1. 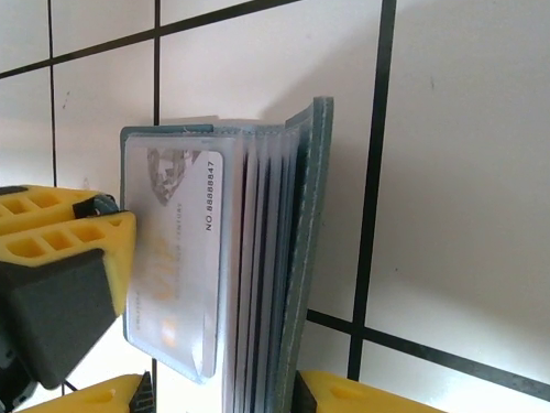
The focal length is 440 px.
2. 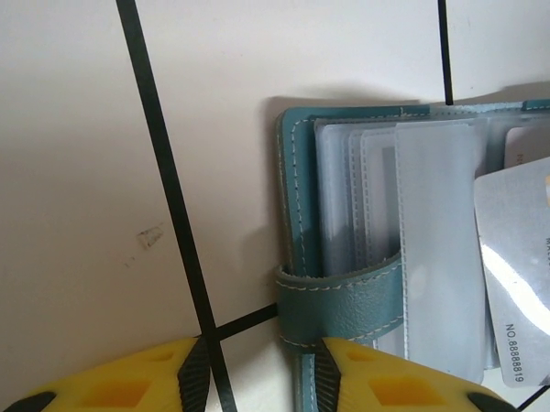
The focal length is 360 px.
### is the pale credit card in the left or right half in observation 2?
Right.

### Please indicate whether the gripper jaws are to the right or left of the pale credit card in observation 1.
Right.

